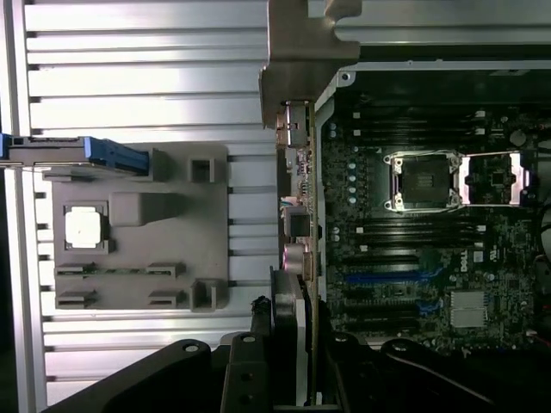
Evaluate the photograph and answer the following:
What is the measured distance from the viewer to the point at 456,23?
420mm

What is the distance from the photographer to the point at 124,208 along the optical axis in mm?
282

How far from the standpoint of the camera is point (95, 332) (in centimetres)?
43.5

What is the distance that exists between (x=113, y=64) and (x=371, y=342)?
0.474 metres

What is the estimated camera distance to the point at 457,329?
42.1 centimetres

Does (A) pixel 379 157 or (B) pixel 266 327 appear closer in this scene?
(B) pixel 266 327

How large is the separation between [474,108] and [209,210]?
0.344 m

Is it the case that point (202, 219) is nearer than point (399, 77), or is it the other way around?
point (399, 77)

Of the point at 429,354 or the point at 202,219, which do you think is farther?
the point at 202,219

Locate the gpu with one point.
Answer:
(299, 207)

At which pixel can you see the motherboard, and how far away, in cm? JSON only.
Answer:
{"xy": [414, 258], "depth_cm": 41.3}

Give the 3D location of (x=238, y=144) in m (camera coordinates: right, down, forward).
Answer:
(-0.045, -0.083, 0.425)

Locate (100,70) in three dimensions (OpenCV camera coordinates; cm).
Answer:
(-21.9, -17.6, 42.2)

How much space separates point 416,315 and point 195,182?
12.61 inches

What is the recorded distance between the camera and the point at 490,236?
1.365 feet

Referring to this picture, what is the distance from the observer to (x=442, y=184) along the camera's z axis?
410mm

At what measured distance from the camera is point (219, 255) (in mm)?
427

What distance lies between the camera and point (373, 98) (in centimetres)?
37.5

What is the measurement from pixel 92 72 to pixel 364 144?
0.350 metres
